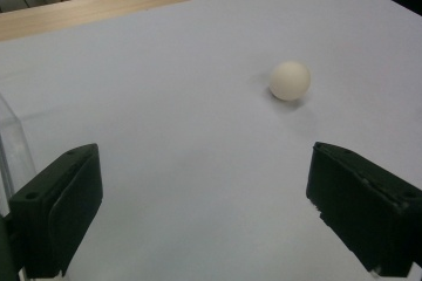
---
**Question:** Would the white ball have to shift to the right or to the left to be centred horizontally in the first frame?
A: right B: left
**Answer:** B

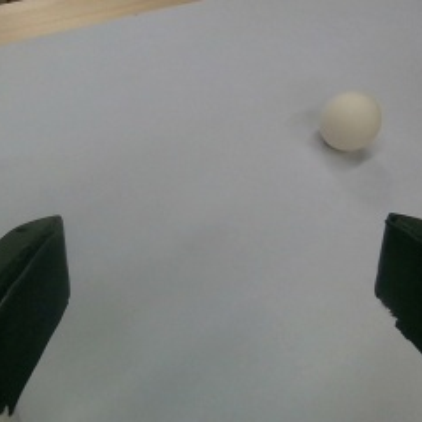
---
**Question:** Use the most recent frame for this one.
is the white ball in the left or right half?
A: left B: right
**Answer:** B

